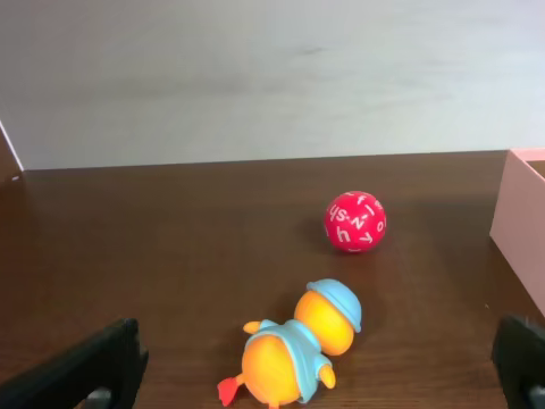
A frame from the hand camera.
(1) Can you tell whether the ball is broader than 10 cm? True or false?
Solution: False
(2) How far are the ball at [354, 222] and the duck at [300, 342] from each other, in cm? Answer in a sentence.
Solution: The segment joining the ball and the duck has a length of 14.7 cm.
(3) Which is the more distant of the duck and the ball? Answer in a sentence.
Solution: From the camera's viewpoint, the farther of the duck and the ball is the ball.
